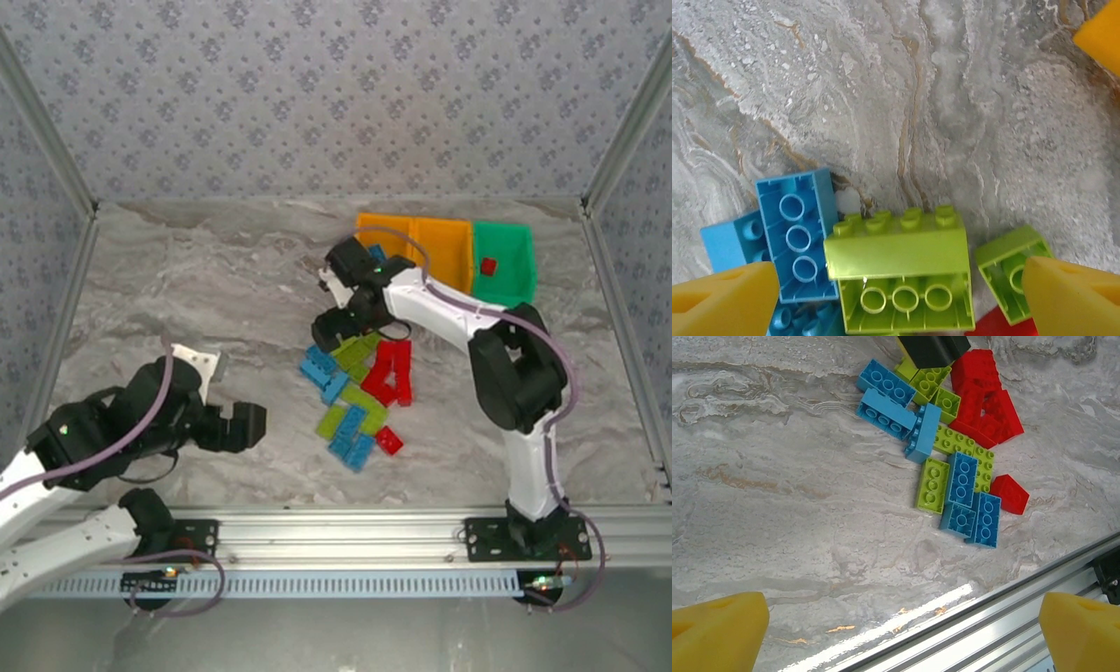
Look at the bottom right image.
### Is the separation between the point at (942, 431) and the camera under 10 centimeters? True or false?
False.

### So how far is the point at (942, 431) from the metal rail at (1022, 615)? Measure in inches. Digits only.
10.1

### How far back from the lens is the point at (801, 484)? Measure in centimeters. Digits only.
28.6

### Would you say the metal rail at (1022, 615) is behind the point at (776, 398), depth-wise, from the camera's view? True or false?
True.

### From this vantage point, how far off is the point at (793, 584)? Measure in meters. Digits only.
0.267

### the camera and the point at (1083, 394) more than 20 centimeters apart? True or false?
True.

